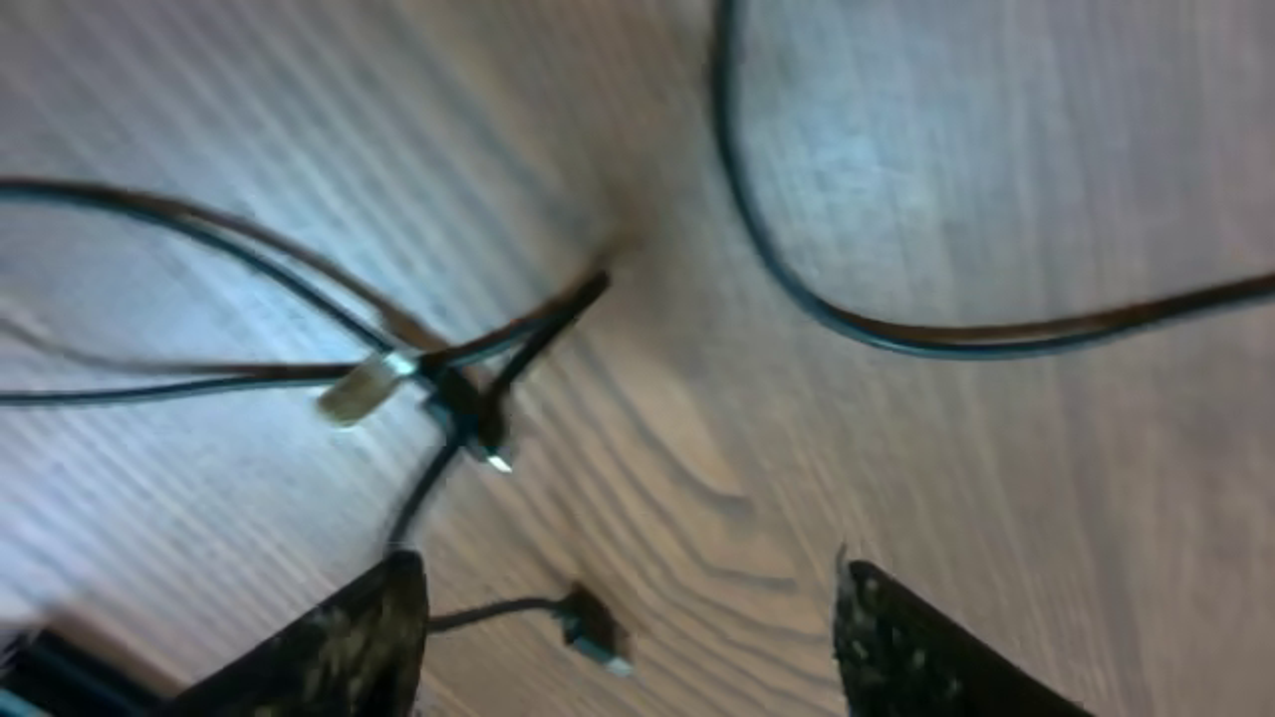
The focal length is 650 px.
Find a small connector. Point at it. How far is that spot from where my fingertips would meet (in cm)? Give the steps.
Where the fingertips would meet: at (633, 588), depth ≈ 9.5 cm
Small connector: at (594, 636), depth ≈ 20.4 cm
Forward = object depth - fingertip depth = 20.4 - 9.5 = 10.9 cm
Right of the fingertips ≈ -1.3 cm
Down from the fingertips ≈ 5.4 cm
Straight-line distance = √(forward² + right² + down²) = √(10.9² + (-1.3)² + 5.4²) = 12.2 cm
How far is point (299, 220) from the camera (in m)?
0.136
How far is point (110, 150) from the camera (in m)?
0.128
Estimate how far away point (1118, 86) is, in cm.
12.8
